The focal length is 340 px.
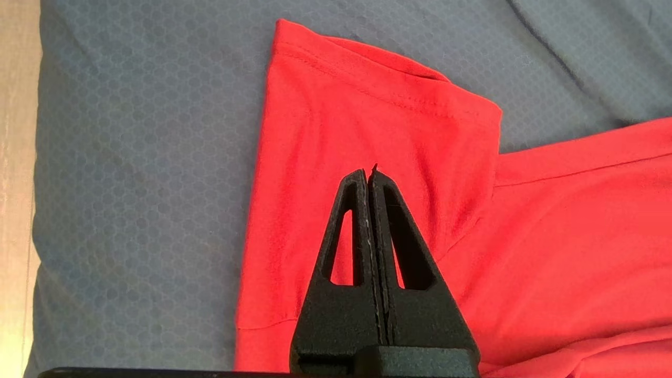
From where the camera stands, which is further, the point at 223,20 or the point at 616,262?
the point at 616,262

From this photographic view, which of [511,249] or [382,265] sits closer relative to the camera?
[382,265]

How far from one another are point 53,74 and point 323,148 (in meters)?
0.17

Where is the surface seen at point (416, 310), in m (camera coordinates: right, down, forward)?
(0.018, 0.027, 0.078)

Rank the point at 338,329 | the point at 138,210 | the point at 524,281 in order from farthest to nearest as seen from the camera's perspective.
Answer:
the point at 524,281 → the point at 138,210 → the point at 338,329

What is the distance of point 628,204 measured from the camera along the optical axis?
0.27 metres

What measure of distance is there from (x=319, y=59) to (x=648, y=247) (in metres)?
0.29

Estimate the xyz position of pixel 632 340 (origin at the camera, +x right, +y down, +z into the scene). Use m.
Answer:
(0.214, 0.107, 0.248)

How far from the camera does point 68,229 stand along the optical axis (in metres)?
0.19

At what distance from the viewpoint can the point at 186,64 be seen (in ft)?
0.65

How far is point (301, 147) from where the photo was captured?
0.20m

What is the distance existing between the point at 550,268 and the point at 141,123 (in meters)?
0.28

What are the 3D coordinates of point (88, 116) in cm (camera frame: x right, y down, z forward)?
(-14.1, -4.4, 19.2)

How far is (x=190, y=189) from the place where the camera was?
19.3 centimetres

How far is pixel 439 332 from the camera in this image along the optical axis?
0.243 ft

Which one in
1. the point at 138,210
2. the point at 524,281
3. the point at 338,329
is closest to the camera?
the point at 338,329

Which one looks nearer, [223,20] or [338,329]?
[338,329]

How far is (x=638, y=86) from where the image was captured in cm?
29.0

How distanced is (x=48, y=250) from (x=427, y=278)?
0.22m

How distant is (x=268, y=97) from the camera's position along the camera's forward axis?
0.640ft

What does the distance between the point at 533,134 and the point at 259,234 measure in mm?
214

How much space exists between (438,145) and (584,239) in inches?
5.54

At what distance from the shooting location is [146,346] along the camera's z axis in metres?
0.18
